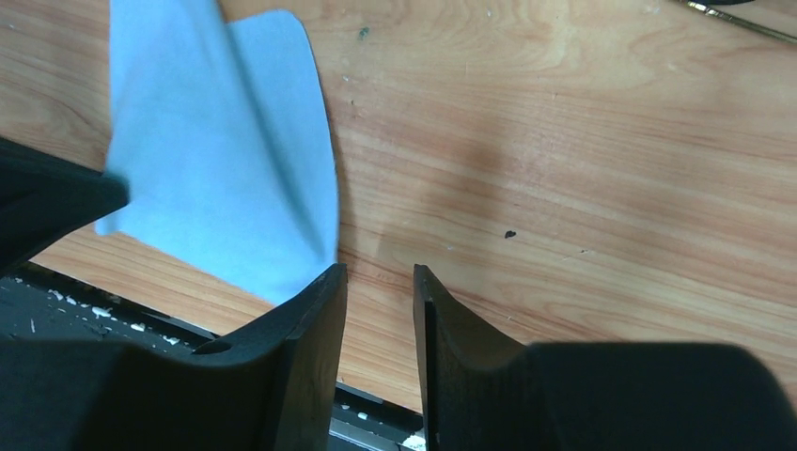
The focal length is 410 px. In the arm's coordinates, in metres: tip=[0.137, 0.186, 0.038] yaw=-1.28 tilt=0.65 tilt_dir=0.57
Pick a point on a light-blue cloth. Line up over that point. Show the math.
Light-blue cloth: pixel (220, 154)
Spot straight below the gripper: (393, 255)
Gap right in the picture ≈ -0.076 m
Gap up in the picture ≈ 0.042 m
Picture right, in the arm's axes = (cos(yaw), sin(yaw)) = (cos(-1.28), sin(-1.28)) = (0.287, -0.958)
Picture up, in the arm's axes = (-sin(yaw), cos(yaw)) = (0.958, 0.287)
Move = gap right × picture right + gap up × picture up = -0.076 × (0.287, -0.958) + 0.042 × (0.958, 0.287) = (0.018, 0.085) m
New position = tip + move = (0.137, 0.186) + (0.018, 0.085) = (0.155, 0.271) m
Distance to move = √(0.018² + 0.085²) = 0.087 m
Lined up before the move (within 0.02 m)? 0.087 ≥ 0.02, so no
